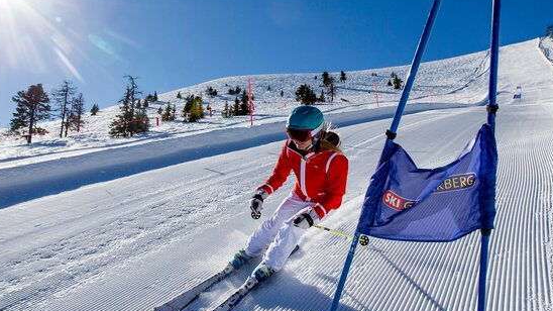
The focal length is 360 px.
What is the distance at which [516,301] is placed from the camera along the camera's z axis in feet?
7.65

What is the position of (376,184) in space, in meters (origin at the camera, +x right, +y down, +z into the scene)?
(0.59, 0.17, 2.11)

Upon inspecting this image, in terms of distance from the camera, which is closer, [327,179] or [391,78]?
[327,179]

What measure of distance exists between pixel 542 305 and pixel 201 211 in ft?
12.4

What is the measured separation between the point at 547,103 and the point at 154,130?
78.1 ft

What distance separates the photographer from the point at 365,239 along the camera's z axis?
82.5 inches

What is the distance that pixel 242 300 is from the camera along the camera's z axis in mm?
2791

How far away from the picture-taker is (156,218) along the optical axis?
465 cm

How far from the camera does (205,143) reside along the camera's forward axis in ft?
33.3

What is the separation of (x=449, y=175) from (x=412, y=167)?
0.70 ft

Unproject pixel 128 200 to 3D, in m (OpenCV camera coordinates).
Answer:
(-2.17, 0.67, 5.42)

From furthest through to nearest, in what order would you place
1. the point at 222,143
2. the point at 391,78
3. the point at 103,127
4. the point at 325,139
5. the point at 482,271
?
the point at 391,78 → the point at 103,127 → the point at 222,143 → the point at 325,139 → the point at 482,271

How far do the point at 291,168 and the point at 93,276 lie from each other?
6.73ft

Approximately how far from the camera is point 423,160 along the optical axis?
23.8 ft

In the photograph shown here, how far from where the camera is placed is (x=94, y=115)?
1944 inches

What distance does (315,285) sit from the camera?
2938mm

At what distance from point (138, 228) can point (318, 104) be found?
2885 centimetres

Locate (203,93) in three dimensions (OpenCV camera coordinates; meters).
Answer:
(-12.40, -10.54, 62.47)

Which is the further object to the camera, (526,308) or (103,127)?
(103,127)

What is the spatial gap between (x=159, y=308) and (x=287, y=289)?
3.16 ft

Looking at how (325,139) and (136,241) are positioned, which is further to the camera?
(136,241)

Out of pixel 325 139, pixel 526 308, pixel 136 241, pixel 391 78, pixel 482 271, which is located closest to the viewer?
pixel 482 271

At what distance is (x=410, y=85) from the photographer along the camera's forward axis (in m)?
2.05
